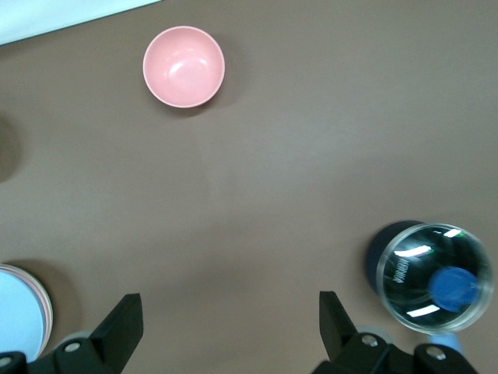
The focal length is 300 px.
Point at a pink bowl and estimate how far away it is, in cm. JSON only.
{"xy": [184, 65], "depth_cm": 54.5}
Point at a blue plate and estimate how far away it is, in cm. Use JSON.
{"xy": [20, 312], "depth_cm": 52.9}
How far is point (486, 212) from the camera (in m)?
0.539
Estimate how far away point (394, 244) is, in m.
0.466
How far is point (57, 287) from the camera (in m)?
0.564
